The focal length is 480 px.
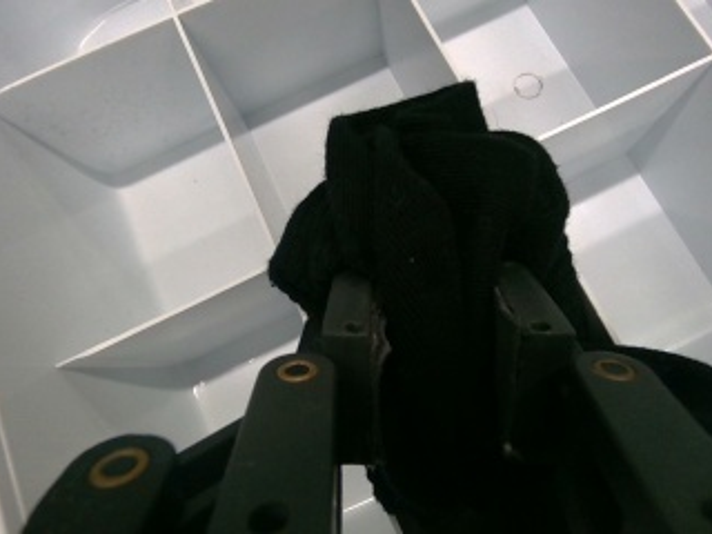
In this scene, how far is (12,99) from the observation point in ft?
0.46

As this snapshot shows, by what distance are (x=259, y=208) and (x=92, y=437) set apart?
67 millimetres

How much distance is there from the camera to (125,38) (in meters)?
0.14

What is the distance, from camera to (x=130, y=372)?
0.468 ft

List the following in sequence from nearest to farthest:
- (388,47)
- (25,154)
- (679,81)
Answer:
(679,81)
(25,154)
(388,47)

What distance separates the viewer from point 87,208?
0.540 ft

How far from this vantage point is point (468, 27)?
187 millimetres

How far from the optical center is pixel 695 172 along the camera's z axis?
0.464ft

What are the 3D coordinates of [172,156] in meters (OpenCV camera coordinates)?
(-0.070, -0.042, 0.187)

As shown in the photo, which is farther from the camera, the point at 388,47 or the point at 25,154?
the point at 388,47

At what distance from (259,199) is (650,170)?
13.1cm

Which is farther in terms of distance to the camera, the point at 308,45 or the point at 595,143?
the point at 308,45

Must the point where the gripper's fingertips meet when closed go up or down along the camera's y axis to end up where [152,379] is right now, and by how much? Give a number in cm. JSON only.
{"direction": "down", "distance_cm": 2.7}

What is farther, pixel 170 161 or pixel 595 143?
pixel 170 161

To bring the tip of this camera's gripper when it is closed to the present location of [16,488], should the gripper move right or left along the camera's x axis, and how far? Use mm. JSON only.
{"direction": "left", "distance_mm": 79}

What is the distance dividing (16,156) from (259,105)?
0.08m

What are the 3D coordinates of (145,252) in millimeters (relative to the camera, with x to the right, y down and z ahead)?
(-77, -5, 180)

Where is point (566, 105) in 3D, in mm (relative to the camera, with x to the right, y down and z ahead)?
(78, -60, 176)

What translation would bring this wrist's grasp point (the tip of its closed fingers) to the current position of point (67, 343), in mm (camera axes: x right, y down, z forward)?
(-88, 12, 12)

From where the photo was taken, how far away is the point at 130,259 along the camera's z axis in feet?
0.57

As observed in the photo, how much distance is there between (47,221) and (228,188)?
0.198ft

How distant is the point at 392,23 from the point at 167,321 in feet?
0.37

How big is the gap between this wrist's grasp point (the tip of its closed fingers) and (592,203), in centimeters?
9.2

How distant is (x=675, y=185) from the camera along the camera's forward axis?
15.2cm

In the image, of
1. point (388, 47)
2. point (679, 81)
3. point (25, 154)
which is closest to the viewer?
point (679, 81)

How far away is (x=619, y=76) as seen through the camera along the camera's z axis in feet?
0.51
